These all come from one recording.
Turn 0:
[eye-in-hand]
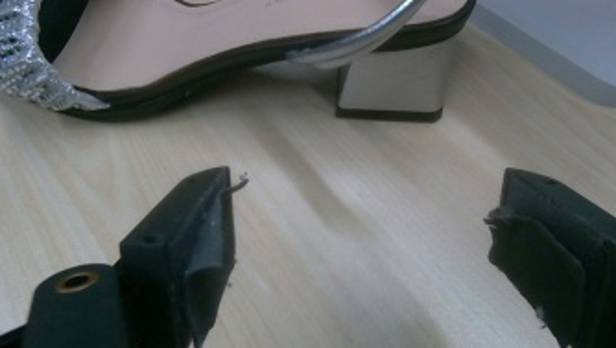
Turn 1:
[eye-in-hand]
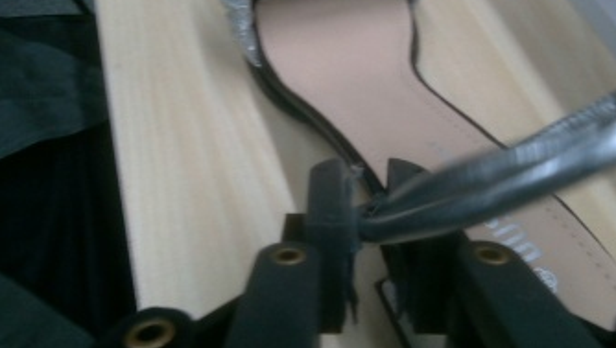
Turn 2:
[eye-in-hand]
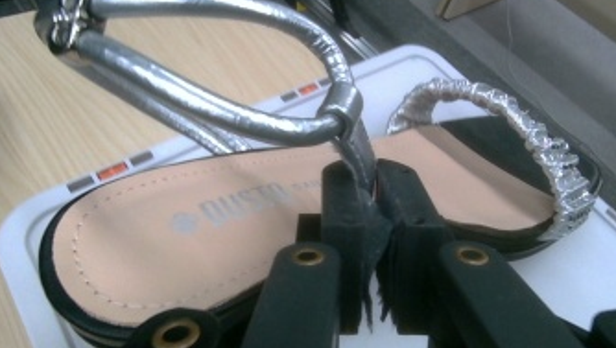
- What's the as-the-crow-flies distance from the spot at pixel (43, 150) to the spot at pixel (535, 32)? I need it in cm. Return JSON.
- {"estimate_cm": 171.4}
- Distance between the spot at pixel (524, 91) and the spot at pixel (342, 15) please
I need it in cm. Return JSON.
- {"estimate_cm": 68.3}
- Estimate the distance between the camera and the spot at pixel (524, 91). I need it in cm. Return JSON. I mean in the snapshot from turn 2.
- {"estimate_cm": 134.5}
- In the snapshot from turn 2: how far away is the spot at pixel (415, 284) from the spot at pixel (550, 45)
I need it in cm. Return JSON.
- {"estimate_cm": 178.0}
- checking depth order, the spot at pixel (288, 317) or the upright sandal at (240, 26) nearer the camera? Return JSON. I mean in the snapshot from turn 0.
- {"estimate": "spot at pixel (288, 317)"}
